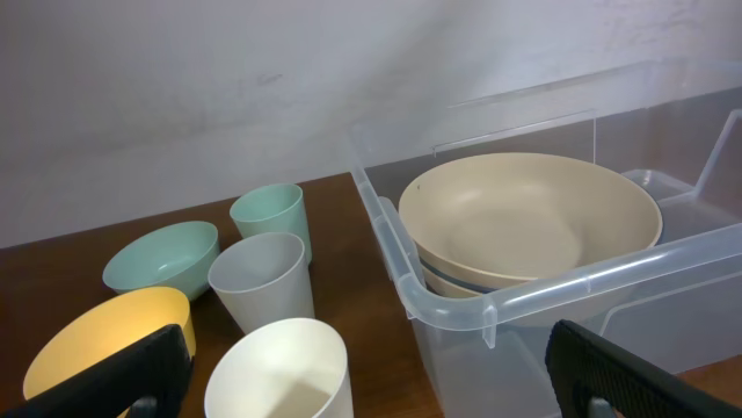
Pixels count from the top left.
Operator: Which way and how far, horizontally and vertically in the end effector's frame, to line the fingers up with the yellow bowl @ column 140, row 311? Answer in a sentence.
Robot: The in-plane displacement from the gripper axis to the yellow bowl @ column 140, row 311 amounts to 21.1 cm left and 16.1 cm down.
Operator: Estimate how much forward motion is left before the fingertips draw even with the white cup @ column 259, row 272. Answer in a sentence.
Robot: Depth-wise, along the approach, the white cup @ column 259, row 272 lies in front of the fingers by 20.3 cm.
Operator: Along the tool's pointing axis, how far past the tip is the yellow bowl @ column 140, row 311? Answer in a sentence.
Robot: The remaining forward travel before the fingers are even with the yellow bowl @ column 140, row 311 is 19.3 cm.
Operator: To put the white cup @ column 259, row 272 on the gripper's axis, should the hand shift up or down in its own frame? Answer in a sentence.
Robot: In the gripper's frame, pointing straight at the white cup @ column 259, row 272 requires the gripper to move down.
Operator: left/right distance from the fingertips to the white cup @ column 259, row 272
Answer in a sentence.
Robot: Seen from the wrist camera, the white cup @ column 259, row 272 is offset from the fingertips by 10.0 cm left.
